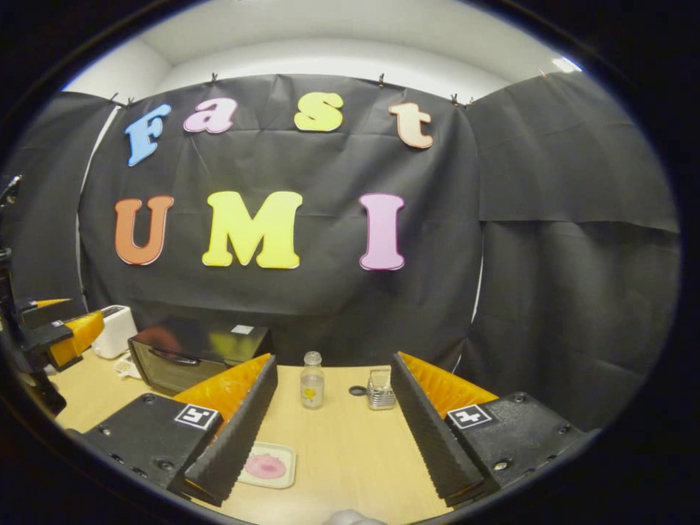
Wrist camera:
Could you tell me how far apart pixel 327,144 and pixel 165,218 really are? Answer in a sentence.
Measured in 3D, the distance from pixel 327,144 to pixel 165,218 is 68.0 centimeters.
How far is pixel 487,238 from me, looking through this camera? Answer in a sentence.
The distance between the lens and pixel 487,238 is 82.5 centimeters.
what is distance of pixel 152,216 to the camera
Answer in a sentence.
The estimated depth of pixel 152,216 from the camera is 61.9 centimeters.
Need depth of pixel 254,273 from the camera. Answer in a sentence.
Pixel 254,273 has a depth from the camera of 76.2 centimeters.
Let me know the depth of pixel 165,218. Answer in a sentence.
From the lens, pixel 165,218 is about 63.9 centimeters away.
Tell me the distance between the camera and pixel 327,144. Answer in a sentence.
The depth at pixel 327,144 is 77.2 centimeters.
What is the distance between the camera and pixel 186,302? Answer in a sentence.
The z-distance from the camera to pixel 186,302 is 67.5 centimeters.
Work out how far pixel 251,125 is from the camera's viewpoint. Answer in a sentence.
Pixel 251,125 sits 70.7 centimeters from the camera.
